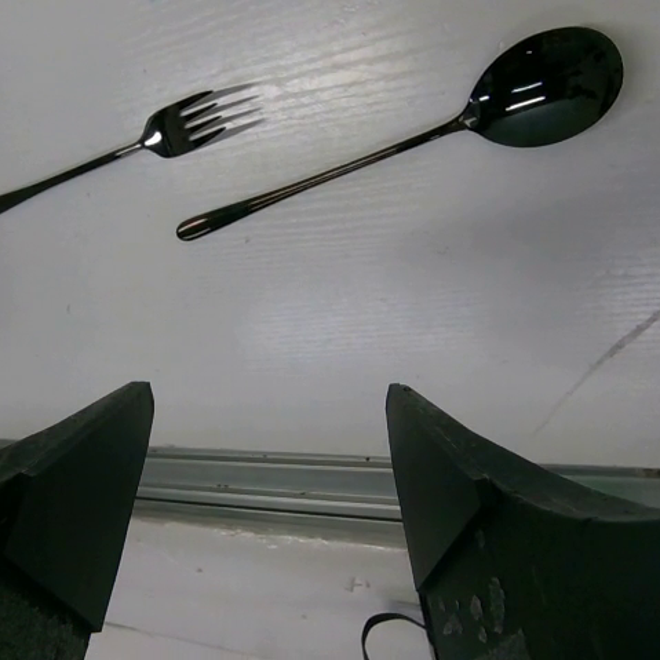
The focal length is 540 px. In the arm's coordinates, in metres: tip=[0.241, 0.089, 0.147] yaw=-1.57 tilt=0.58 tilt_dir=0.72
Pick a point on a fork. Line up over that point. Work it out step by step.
Fork: pixel (182, 127)
Spot straight below the gripper: (386, 257)
Error right in the image ≈ -0.105 m
Error up in the image ≈ 0.056 m
Image right, in the arm's axes = (cos(yaw), sin(yaw)) = (cos(-1.57), sin(-1.57)) = (0.001, -1.000)
Image up, in the arm's axes = (-sin(yaw), cos(yaw)) = (1.000, 0.001)
Move = error right × image right + error up × image up = -0.105 × (0.001, -1.000) + 0.056 × (1.000, 0.001) = (0.056, 0.105) m
Target = tip + move = (0.241, 0.089) + (0.056, 0.105) = (0.297, 0.194) m
Distance to move = √(0.056² + 0.105²) = 0.119 m
Lined up before moving (within 0.02 m)? 0.119 ≥ 0.02, so no
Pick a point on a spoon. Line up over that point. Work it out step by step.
Spoon: pixel (546, 90)
Spot straight below the gripper: (386, 257)
Error right in the image ≈ 0.057 m
Error up in the image ≈ 0.076 m
Image right, in the arm's axes = (cos(yaw), sin(yaw)) = (cos(-1.57), sin(-1.57)) = (0.001, -1.000)
Image up, in the arm's axes = (-sin(yaw), cos(yaw)) = (1.000, 0.001)
Move = error right × image right + error up × image up = 0.057 × (0.001, -1.000) + 0.076 × (1.000, 0.001) = (0.076, -0.057) m
Target = tip + move = (0.241, 0.089) + (0.076, -0.057) = (0.317, 0.032) m
Distance to move = √(0.076² + (-0.057)²) = 0.095 m
Lined up before moving (within 0.02 m)? 0.095 ≥ 0.02, so no
